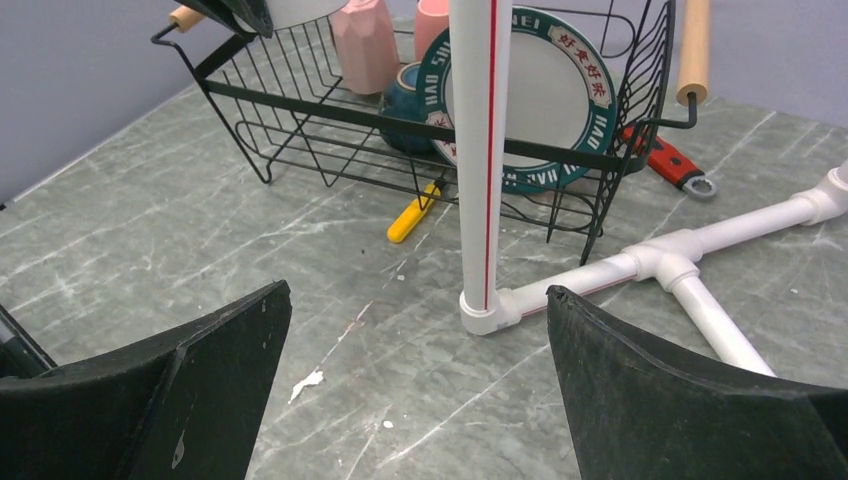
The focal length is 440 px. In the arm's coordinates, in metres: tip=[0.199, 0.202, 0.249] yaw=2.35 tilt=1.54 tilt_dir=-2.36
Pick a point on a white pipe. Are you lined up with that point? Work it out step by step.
White pipe: at (731, 345)
Spot straight below the gripper: (458, 452)
Error right in the picture ~ 0.225 m
Error up in the picture ~ 0.071 m
Picture right, in the arm's axes = (cos(yaw), sin(yaw)) = (cos(2.35), sin(2.35)) = (-0.703, 0.711)
Picture up, in the arm's axes = (-sin(yaw), cos(yaw)) = (-0.711, -0.703)
Move = error right * picture right + error up * picture up = 0.225 * (-0.703, 0.711) + 0.071 * (-0.711, -0.703) = (-0.209, 0.110) m
Goal = tip + move = (0.199, 0.202) + (-0.209, 0.110) = (-0.010, 0.312) m
Distance to move = sqrt((-0.209)**2 + 0.110**2) = 0.236 m
Lined up (within 0.02 m)? 0.236 >= 0.02, so no
